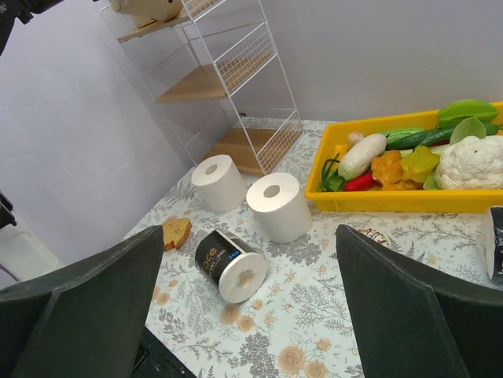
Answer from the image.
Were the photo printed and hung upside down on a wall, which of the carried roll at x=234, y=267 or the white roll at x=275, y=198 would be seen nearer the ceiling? The carried roll.
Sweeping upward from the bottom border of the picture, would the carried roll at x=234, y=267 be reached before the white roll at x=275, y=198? Yes.
